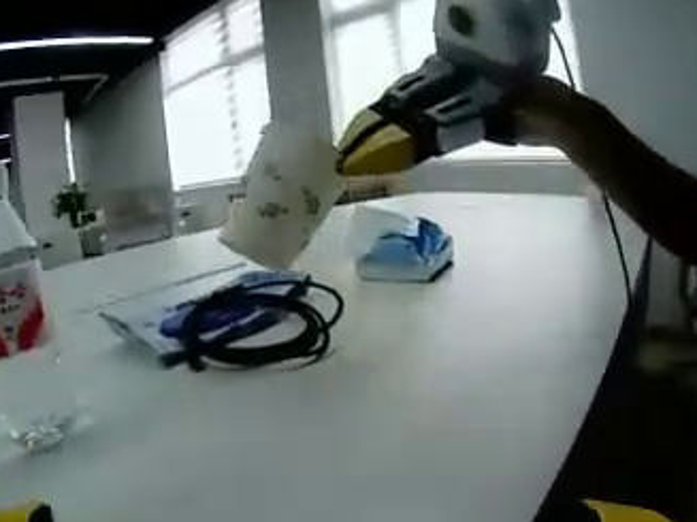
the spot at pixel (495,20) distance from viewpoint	0.254 m
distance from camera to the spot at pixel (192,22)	4.100 m
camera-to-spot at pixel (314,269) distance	0.646 m
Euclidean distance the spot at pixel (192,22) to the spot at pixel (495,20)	4.839 m
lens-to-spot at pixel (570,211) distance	1.090 m
